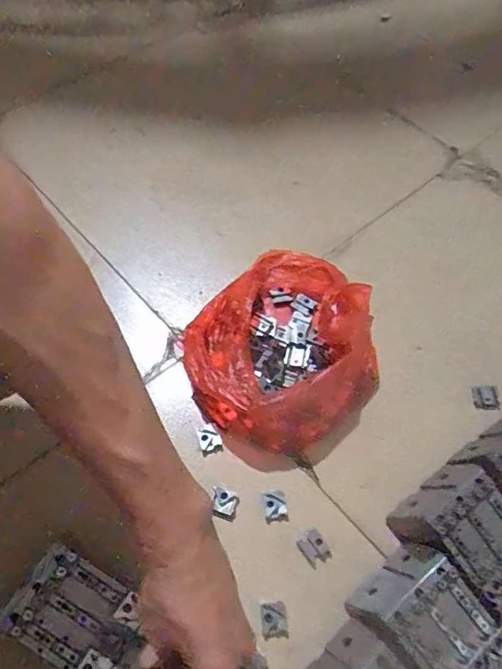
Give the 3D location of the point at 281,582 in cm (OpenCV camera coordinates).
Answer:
(2.8, 22.7, 43.1)

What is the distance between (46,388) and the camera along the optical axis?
281mm

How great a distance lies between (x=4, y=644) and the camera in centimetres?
42.0

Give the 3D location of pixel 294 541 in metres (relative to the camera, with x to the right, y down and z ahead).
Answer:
(0.041, 0.196, 0.450)

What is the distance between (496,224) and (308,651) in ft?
1.934

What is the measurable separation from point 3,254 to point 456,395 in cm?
46.2

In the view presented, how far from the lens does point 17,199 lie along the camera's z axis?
25.7cm

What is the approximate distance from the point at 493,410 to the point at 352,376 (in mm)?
164

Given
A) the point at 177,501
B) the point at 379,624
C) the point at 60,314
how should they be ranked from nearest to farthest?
1. the point at 60,314
2. the point at 177,501
3. the point at 379,624

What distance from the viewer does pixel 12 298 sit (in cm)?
26.1

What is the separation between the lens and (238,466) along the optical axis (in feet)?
1.612

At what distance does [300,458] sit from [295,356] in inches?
4.51

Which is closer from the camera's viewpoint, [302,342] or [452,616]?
[452,616]

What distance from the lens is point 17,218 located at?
255 mm

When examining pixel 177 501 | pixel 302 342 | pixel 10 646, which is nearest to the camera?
pixel 177 501

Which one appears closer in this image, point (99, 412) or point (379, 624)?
point (99, 412)

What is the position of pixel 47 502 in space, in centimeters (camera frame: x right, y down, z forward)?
(-20.9, 17.4, 49.4)

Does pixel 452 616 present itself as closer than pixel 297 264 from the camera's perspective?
Yes

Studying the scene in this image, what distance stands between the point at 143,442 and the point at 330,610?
0.841 feet

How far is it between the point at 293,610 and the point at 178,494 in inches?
7.86

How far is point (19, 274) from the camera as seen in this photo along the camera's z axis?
25.9 centimetres

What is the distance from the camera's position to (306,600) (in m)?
0.423

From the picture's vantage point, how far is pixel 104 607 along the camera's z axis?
38.0 cm
